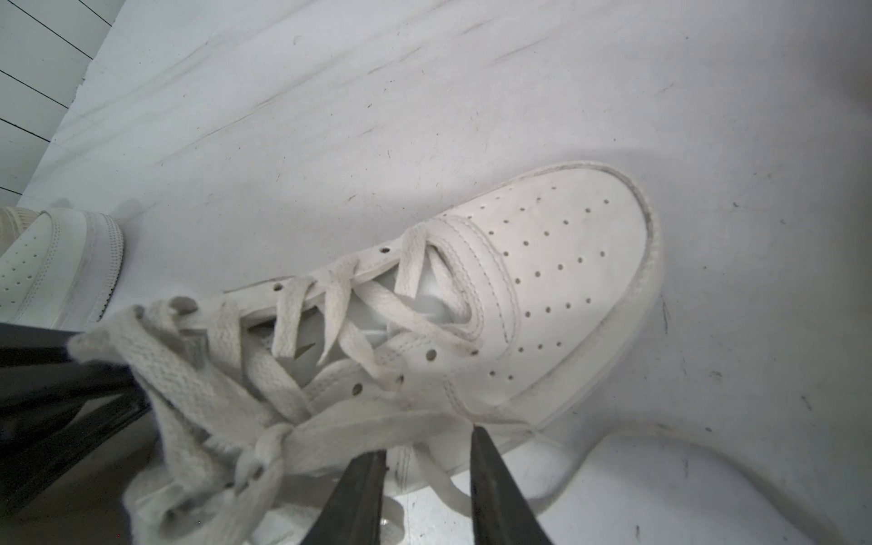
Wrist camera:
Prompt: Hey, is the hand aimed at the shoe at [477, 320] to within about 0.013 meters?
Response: Nope

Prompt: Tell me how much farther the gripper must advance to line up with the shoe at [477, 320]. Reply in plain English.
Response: In the pointing direction, the distance still to close between the jaws and the shoe at [477, 320] is 0.028 meters.

